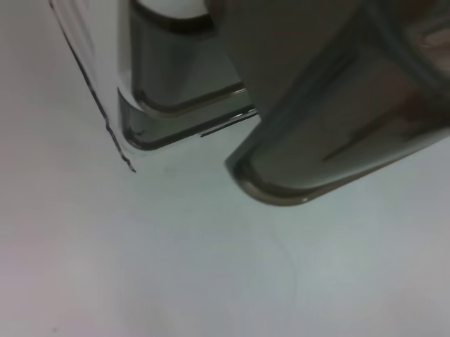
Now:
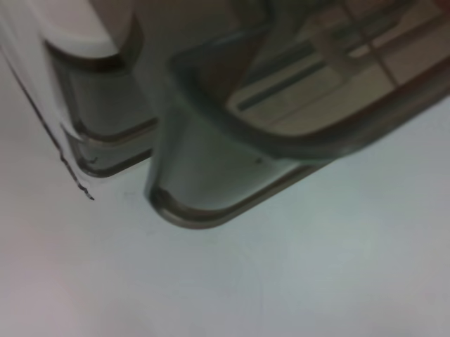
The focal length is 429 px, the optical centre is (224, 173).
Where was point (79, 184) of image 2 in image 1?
[123, 156]
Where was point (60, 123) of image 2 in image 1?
[117, 88]
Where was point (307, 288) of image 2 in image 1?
[344, 285]
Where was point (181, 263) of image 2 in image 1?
[217, 245]
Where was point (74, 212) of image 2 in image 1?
[115, 183]
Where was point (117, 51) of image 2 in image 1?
[205, 11]
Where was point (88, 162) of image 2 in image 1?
[134, 134]
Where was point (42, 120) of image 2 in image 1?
[91, 87]
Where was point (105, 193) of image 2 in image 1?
[148, 167]
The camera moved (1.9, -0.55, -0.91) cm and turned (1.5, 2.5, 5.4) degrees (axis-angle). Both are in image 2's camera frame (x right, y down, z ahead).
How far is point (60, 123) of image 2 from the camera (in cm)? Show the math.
In image 1: (117, 88)
Lens distortion: small
Corrected for the turn = (117, 88) rotated by (-1.5, -2.5, -5.4) degrees = (90, 110)
Disparity in x = 90 − 60 = 30 px
Pixels from centre = 90 − 224 = -134 px
Depth = (focal length × move right − pixels from centre × move ahead) ÷ disparity = (429 × 1.9 − (-134) × (-0.91)) ÷ 30 = (815.1 − 121.94) ÷ 30 = 693.16 ÷ 30 = 23.1 cm
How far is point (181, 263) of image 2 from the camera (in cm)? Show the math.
In image 1: (217, 245)
Lens distortion: small
Corrected for the turn = (217, 245) rotated by (-1.5, -2.5, -5.4) degrees = (206, 258)
Disparity in x = 206 − 181 = 25 px
Pixels from centre = 206 − 224 = -18 px
Depth = (focal length × move right − pixels from centre × move ahead) ÷ disparity = (429 × 1.9 − (-18) × (-0.91)) ÷ 25 = (815.1 − 16.38) ÷ 25 = 798.72 ÷ 25 = 31.9 cm
